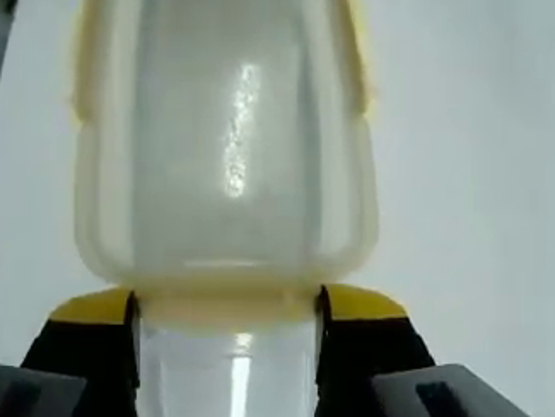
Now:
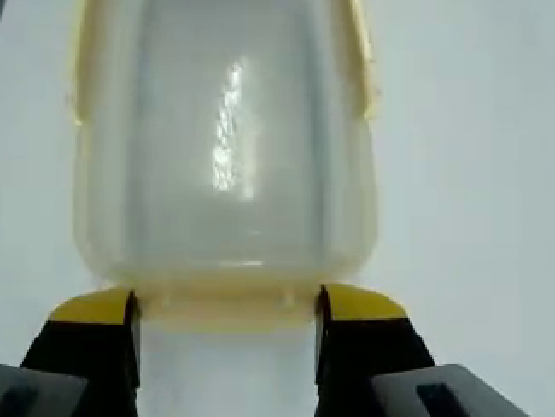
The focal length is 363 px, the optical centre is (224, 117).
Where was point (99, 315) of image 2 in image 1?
on the gripper
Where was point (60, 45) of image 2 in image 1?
hidden
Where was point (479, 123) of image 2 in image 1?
hidden
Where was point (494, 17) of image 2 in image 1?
[515, 270]
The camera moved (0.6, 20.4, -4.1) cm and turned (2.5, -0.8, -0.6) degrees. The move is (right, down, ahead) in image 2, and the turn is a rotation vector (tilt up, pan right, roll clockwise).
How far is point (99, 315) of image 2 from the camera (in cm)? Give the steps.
Same point in image 1: it moves with the camera, so can't triangulate
Estimated depth ≈ 8.4 cm
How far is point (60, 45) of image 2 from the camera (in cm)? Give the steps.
Same point in image 1: hidden, so can't triangulate
Estimated depth ≈ 23.2 cm
